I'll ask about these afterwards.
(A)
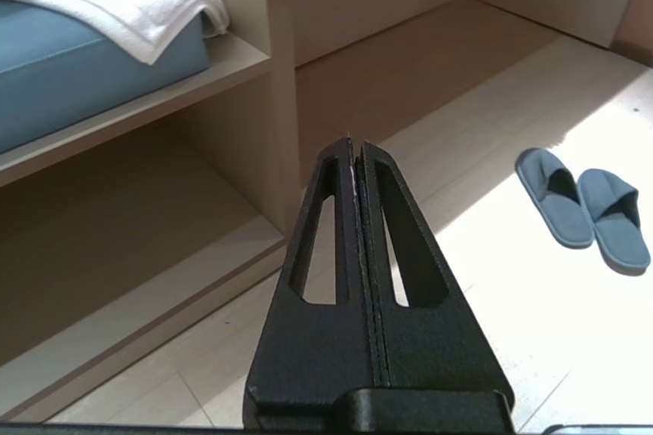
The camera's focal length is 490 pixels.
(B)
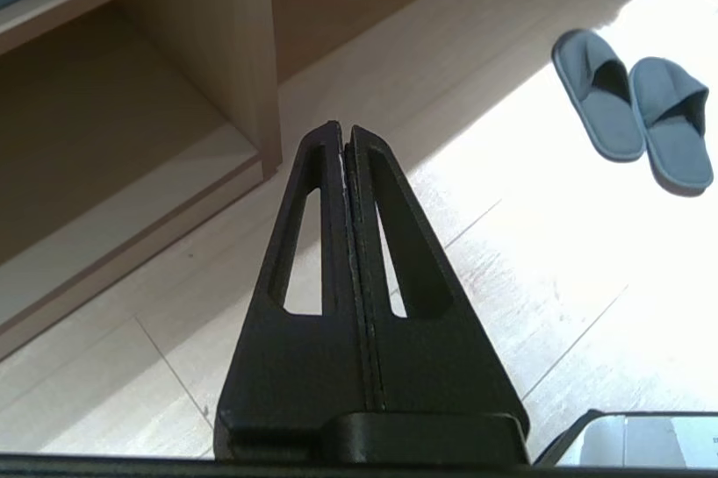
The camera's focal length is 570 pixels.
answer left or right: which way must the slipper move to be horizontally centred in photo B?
left

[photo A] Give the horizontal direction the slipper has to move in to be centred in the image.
left

